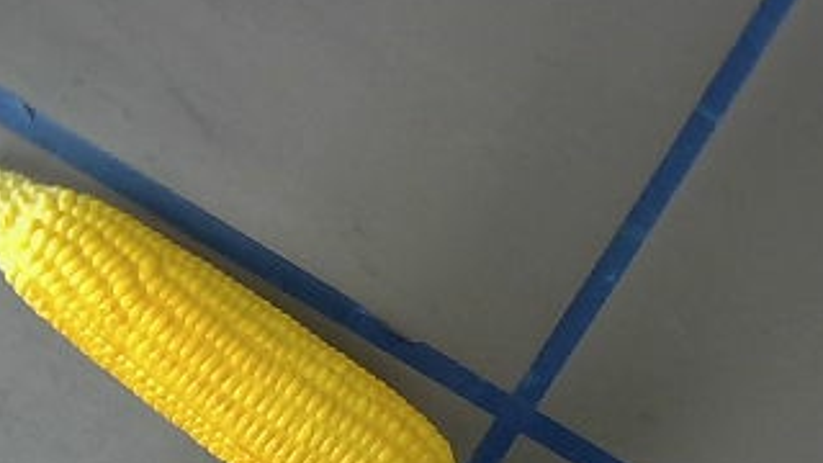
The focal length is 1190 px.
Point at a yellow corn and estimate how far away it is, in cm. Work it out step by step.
Location: (302, 420)
Edge pixels: (144, 401), (230, 282)
Size in pixels = sqrt((230 - 144)^2 + (401 - 282)^2) = 147 px
Real size ≈ 4.5 cm
Distance from the camera = focal length * real size / size in pixels = 1190 * 4.5 / 147 = 36.4 cm
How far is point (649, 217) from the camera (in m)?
0.41
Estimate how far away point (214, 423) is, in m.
0.37
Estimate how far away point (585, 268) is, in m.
0.41
